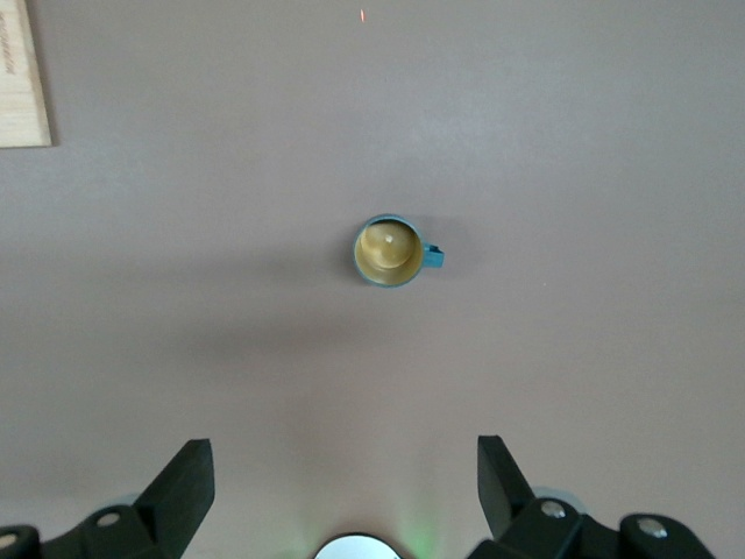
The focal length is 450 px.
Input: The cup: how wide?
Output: about 94 millimetres
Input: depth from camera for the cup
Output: about 601 millimetres
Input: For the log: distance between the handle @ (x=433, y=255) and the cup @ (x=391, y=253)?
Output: about 56 millimetres
